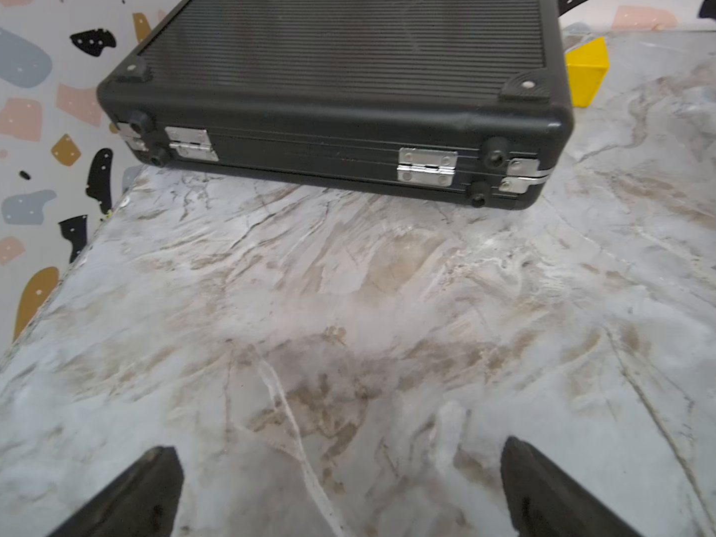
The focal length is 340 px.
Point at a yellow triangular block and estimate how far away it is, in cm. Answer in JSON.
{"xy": [588, 61], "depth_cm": 24.1}
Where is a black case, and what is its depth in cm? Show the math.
Pixel: (371, 76)
Endpoints: (101, 83), (567, 83)
Span in the image = 567 - 101 = 466 px
Physical span ≈ 29.1 cm
Depth = focal length × physical span / span in the image = 340 × 29.1 / 466 = 21.2 cm
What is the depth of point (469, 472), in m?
0.146
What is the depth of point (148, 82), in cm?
22.7
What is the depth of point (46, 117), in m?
0.264
